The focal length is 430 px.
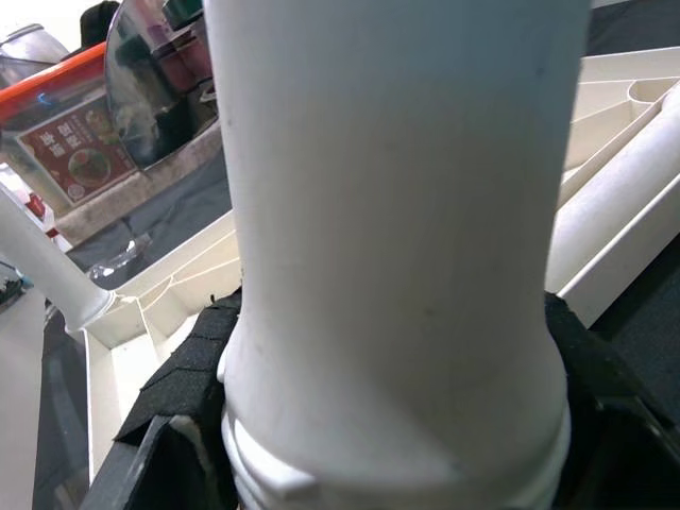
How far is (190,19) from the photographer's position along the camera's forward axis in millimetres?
892

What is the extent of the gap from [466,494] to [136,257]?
0.59 metres

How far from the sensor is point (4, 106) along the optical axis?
0.95m

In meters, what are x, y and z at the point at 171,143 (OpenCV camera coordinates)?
(-0.458, -0.294, 1.141)

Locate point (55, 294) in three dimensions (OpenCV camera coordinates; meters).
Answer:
(-0.261, 0.036, 0.388)

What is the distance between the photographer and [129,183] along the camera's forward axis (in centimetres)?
110.1

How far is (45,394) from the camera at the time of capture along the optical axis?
40.5 cm

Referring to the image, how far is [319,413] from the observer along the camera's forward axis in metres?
0.06

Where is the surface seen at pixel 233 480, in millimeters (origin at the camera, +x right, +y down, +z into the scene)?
(-17, 35, 67)

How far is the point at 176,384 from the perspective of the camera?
6.6cm

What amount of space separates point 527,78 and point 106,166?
48.33 inches

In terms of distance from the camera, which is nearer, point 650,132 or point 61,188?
point 650,132

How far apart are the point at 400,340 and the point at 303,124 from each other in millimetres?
30

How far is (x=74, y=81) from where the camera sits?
100.4cm

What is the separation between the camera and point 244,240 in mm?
63

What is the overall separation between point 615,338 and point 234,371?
0.21m

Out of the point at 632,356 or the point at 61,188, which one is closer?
the point at 632,356

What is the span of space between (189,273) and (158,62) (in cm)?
93.4

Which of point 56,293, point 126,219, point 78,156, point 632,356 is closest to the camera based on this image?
point 632,356

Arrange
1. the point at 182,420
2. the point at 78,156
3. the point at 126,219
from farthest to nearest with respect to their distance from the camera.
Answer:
the point at 78,156 > the point at 126,219 > the point at 182,420

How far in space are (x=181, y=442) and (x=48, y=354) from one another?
1.682ft

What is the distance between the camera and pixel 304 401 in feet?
0.20

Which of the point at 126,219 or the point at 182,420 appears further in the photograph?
the point at 126,219
